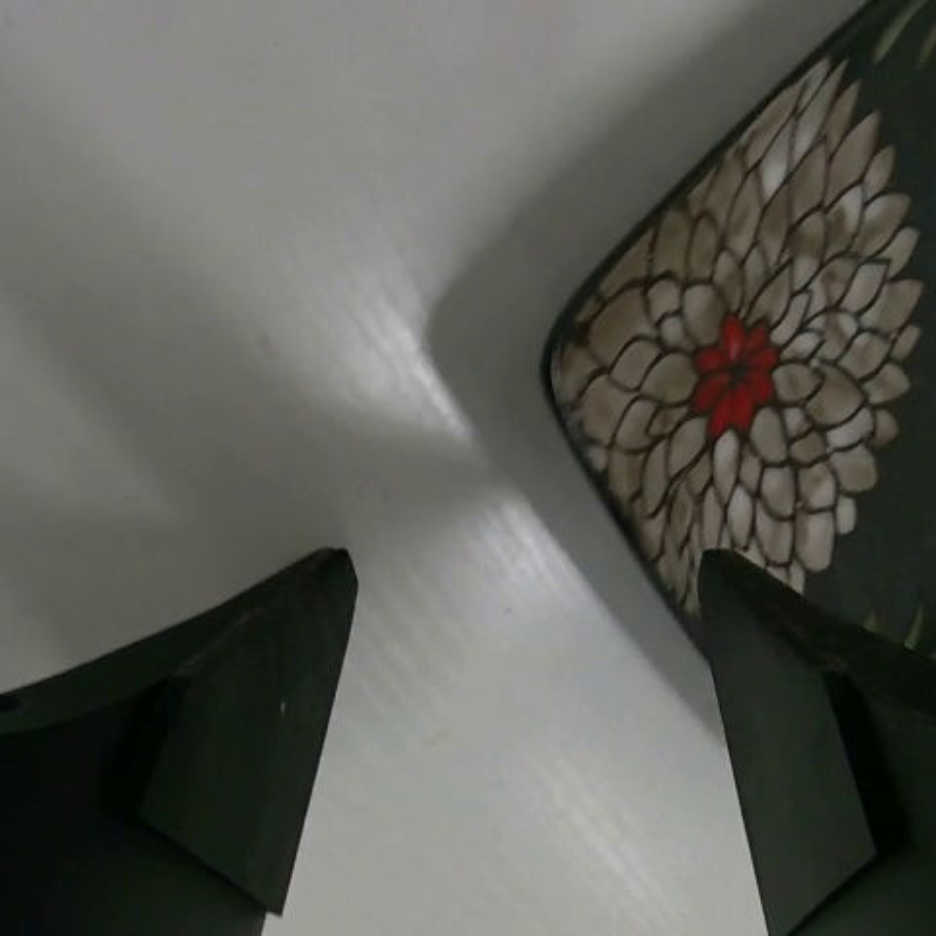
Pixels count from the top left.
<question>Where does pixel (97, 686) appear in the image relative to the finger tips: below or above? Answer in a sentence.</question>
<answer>In the image, pixel (97, 686) is below the finger tips.</answer>
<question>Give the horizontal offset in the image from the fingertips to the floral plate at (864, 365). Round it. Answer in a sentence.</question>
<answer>It comes to 9 cm to the right.</answer>
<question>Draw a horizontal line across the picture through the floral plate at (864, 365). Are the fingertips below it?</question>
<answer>Yes.</answer>
